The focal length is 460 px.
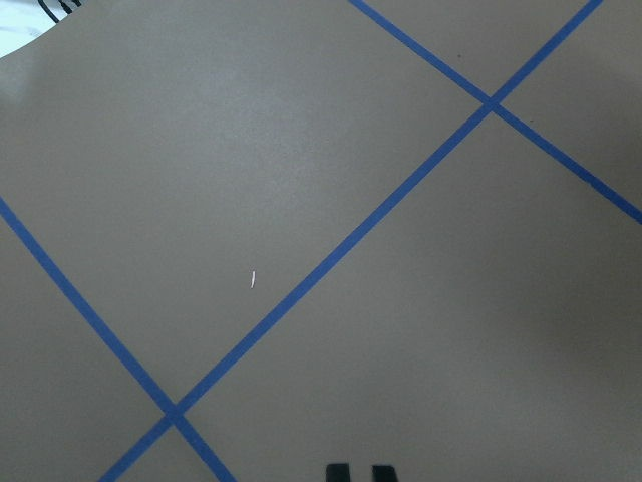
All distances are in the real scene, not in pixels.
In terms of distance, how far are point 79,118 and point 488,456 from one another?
480 mm

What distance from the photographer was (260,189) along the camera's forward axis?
16.89 inches

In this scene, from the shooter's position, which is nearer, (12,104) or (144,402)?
(144,402)

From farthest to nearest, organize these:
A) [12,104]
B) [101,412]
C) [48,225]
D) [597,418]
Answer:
[12,104]
[48,225]
[101,412]
[597,418]

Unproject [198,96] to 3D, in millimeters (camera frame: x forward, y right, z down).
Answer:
(463, -124, -142)

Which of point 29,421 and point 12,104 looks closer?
point 29,421

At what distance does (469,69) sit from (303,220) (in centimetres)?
22.1

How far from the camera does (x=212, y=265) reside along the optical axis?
41.1 centimetres

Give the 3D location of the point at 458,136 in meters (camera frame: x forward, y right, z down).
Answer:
(0.431, 0.127, -0.096)

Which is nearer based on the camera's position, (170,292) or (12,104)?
(170,292)

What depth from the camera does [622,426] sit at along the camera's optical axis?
350mm

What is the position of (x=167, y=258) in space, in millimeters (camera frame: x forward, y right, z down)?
(415, -139, 17)

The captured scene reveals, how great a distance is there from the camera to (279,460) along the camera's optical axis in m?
0.360

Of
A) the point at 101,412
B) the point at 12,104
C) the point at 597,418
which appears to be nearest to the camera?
the point at 597,418

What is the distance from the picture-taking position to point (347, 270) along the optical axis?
1.316 feet

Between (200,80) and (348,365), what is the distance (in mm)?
313

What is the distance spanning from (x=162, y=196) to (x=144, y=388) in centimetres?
17.1

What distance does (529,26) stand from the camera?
46.1cm

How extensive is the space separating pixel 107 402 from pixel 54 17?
516 mm

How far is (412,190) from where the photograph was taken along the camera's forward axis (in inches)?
16.48

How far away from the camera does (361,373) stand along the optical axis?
375 millimetres

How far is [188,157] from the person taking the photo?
444 millimetres

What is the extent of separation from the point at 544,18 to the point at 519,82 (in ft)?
0.268
